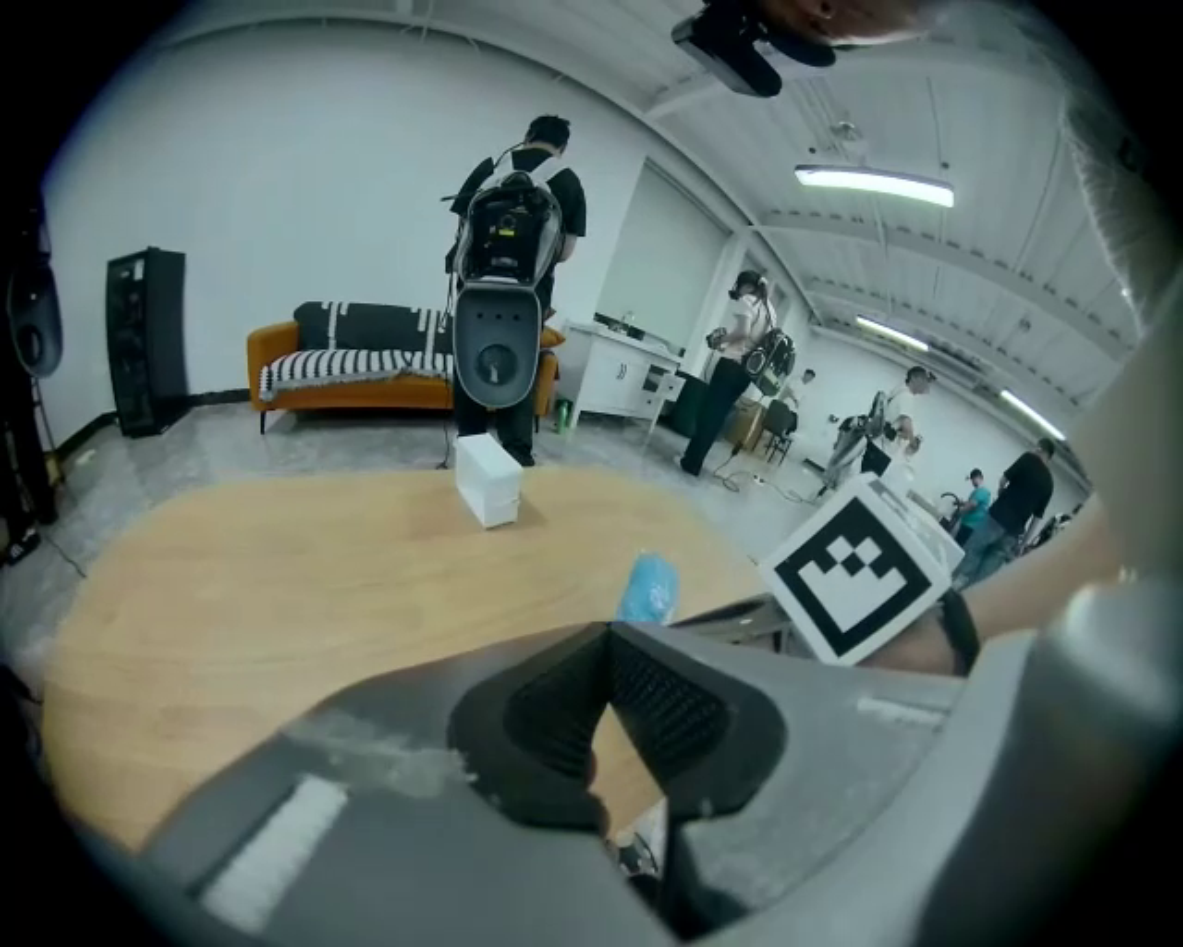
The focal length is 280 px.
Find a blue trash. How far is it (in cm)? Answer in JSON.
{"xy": [647, 590], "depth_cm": 24.2}
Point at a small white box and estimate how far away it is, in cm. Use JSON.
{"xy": [490, 479], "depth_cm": 31.0}
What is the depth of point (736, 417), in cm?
343.9
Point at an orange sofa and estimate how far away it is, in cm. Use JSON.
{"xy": [353, 361], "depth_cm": 105.9}
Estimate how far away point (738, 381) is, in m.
1.757
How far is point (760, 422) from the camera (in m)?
3.416
